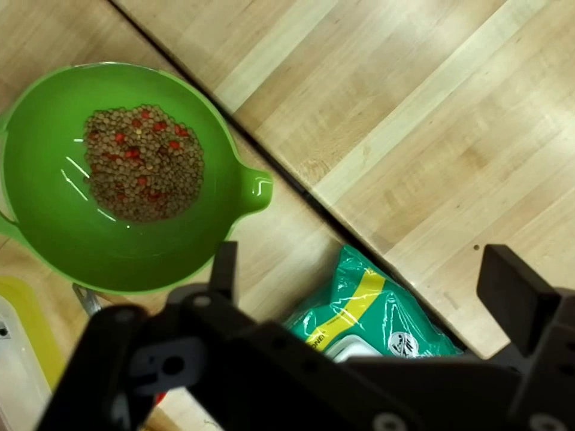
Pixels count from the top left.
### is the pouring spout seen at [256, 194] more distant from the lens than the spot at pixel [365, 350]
no

